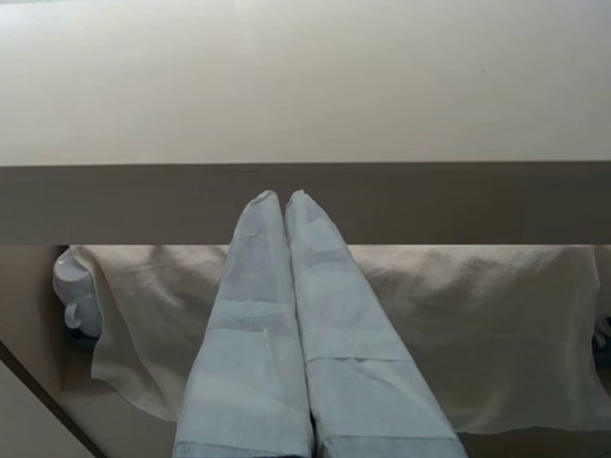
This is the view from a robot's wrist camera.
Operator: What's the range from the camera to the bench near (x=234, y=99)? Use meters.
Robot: 0.404 m
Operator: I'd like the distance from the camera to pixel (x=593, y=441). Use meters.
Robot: 0.864 m
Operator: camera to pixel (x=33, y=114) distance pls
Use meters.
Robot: 0.391 m
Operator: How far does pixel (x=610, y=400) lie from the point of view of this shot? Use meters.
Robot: 0.791 m
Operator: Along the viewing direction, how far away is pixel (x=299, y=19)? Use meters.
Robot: 0.469 m
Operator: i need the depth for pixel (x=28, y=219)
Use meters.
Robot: 0.407 m
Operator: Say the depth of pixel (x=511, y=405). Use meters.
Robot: 0.769 m
